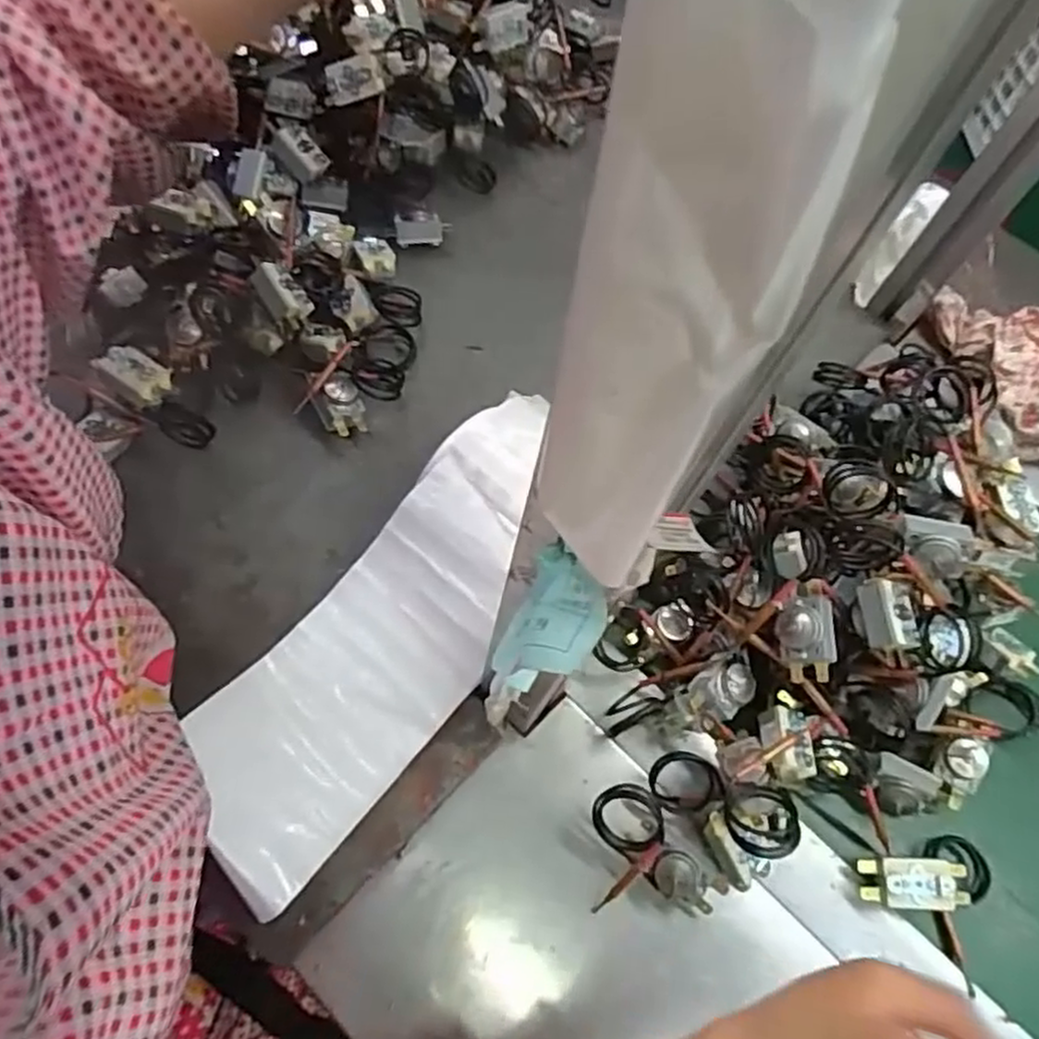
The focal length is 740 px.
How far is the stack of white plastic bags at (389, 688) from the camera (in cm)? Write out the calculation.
Edges: (539, 445), (209, 831)
Physical size ≈ 31.2 cm
Size in the image = √((539 − 209)² + (831 − 445)²) = 508 px
Distance from the camera = focal length × physical size / size in the image = 740 × 31.2 / 508 = 45.4 cm
